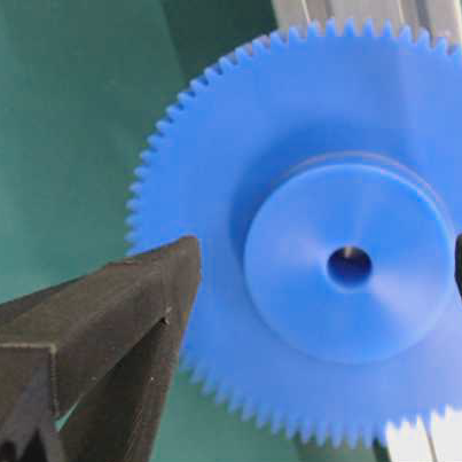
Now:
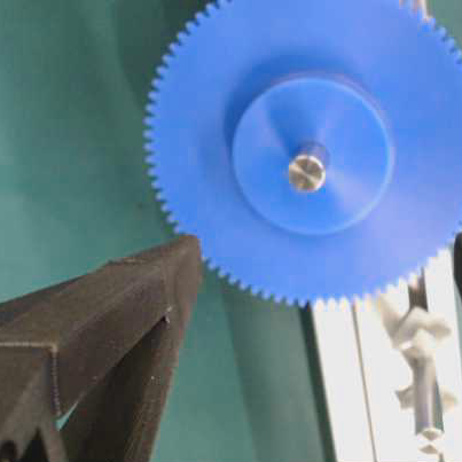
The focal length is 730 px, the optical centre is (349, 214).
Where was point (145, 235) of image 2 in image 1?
hidden
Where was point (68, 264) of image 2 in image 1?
hidden
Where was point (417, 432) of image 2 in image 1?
out of view
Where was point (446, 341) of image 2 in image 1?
out of view
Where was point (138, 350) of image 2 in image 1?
on the gripper
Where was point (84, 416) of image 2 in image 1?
on the gripper
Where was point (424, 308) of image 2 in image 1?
out of view
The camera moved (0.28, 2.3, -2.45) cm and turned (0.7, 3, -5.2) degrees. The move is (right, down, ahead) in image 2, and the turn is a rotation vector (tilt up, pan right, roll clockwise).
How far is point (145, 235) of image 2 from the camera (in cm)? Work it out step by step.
Same point in image 1: hidden, so can't triangulate
Depth ~ 31.4 cm
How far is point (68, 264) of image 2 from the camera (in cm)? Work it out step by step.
Same point in image 1: hidden, so can't triangulate
Depth ~ 32.0 cm
